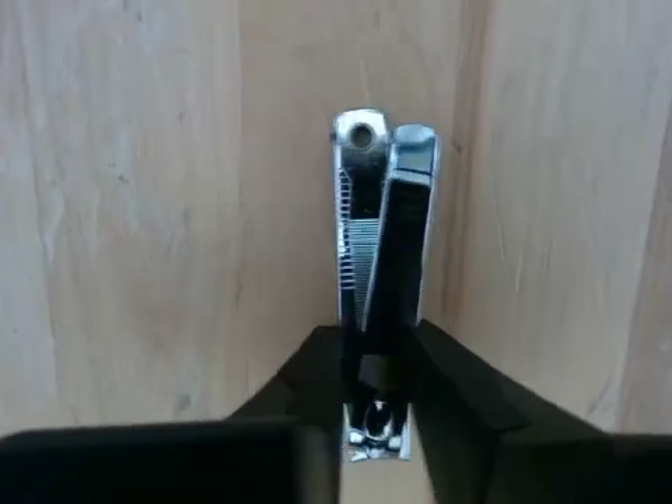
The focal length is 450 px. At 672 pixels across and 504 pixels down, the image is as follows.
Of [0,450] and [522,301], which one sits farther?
[522,301]

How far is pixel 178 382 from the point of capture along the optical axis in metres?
0.108

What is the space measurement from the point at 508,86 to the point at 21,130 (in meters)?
0.103

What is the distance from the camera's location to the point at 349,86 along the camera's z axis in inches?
3.72

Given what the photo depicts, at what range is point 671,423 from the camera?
0.112m

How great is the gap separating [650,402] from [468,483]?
71 mm

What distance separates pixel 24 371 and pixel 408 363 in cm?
9.1

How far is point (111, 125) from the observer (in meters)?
0.096

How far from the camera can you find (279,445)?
35mm

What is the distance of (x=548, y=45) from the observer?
0.305 ft

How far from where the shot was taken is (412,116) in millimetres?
96

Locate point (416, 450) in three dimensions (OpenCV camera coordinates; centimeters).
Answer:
(2.0, 4.9, 11.2)

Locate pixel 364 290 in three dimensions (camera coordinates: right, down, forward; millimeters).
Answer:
(6, 8, 99)

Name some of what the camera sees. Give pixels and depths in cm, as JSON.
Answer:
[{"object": "small silver nail clipper", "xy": [378, 210], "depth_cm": 9.7}]

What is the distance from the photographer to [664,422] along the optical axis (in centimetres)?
11.2

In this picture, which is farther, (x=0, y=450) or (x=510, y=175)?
(x=510, y=175)

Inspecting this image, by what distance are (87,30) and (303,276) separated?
0.067m

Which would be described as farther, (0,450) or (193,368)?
(193,368)
